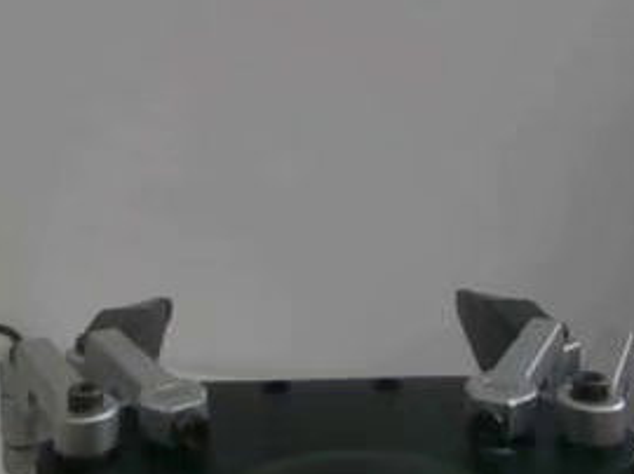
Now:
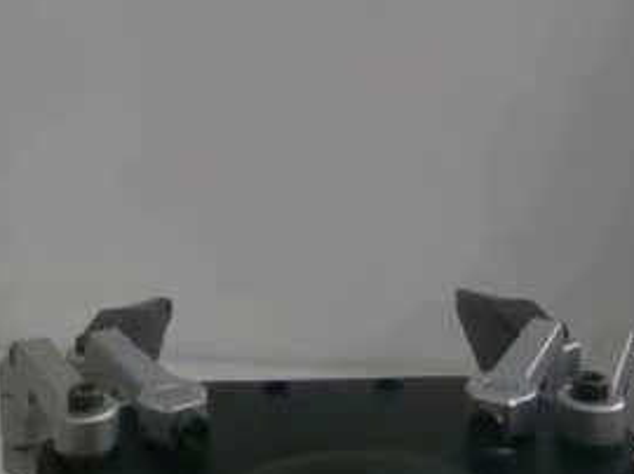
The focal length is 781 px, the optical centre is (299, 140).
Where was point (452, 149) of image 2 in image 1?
[478, 175]
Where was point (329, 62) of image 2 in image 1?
[360, 88]
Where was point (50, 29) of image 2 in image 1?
[93, 52]
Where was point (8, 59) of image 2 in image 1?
[52, 80]
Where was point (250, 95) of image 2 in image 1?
[282, 118]
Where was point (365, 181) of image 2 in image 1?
[392, 205]
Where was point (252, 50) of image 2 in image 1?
[285, 75]
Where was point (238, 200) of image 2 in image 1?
[268, 220]
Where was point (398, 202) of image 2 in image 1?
[424, 226]
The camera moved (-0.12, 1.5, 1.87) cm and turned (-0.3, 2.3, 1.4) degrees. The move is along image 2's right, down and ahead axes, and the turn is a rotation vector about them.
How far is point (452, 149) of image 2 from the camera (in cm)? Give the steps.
Same point in image 1: (478, 175)
Lens distortion: small
Without the rotation = (478, 175) rotated by (0.3, -2.3, -1.4) degrees = (446, 167)
Parallax in y = 167 - 149 = 18 px
Pixels from centre = 167 - 140 = 27 px
Depth = (focal length * move down - pixels from centre * move ahead) / parallax = (781 * 1.5 - 27 * 1.87) / 18 = (1171.5 - 50.49) / 18 = 1121.01 / 18 = 62.3 cm
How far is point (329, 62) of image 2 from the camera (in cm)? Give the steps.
Same point in image 1: (360, 88)
Lens distortion: small
Without the rotation = (360, 88) rotated by (0.3, -2.3, -1.4) degrees = (327, 83)
Parallax in y = 83 - 62 = 21 px
Pixels from centre = 83 - 140 = -57 px
Depth = (focal length * move down - pixels from centre * move ahead) / parallax = (781 * 1.5 - (-57) * 1.87) / 21 = (1171.5 - (-106.59)) / 21 = 1278.09 / 21 = 60.9 cm
